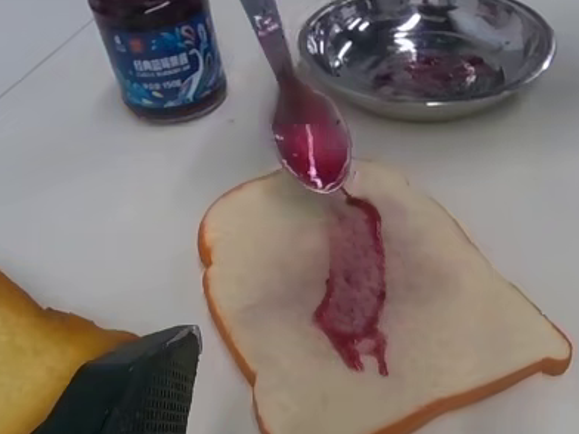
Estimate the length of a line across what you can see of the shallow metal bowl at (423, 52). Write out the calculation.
Physical span: about 13.4 cm
Edge pixels: (300, 52), (554, 52)
Apparent span = 554 - 300 = 254 px
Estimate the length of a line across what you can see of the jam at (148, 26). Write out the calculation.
Physical span: about 5.2 cm
Edge pixels: (102, 37), (209, 13)
Apparent span = sqrt((209 - 102)^2 + (37 - 13)^2) = 110 px
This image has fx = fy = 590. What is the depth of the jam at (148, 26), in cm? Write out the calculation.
Depth = focal length * physical span / apparent span = 590 * 5.2 / 110 = 27.9 cm
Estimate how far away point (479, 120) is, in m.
0.302
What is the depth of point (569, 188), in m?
0.267
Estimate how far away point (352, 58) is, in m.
0.333
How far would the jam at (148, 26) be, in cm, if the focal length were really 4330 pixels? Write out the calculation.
Depth = focal length * physical span / apparent span = 4330 * 5.2 / 110 = 204.7 cm
